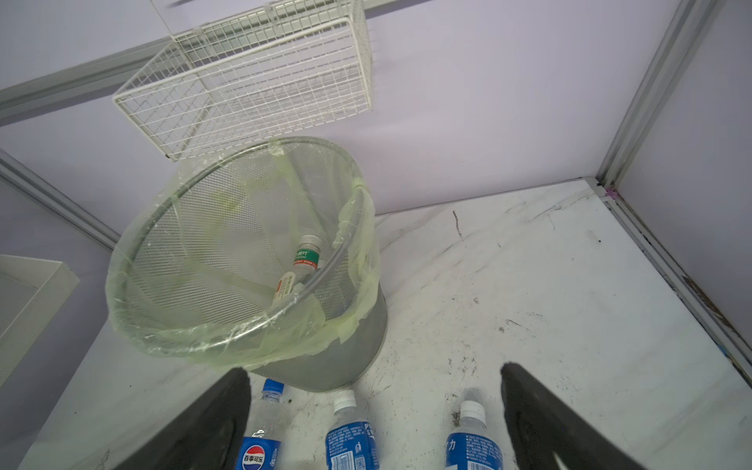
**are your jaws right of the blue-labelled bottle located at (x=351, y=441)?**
yep

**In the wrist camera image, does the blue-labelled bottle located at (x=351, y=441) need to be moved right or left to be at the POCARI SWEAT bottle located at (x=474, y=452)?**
right

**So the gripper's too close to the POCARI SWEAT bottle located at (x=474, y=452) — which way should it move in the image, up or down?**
up

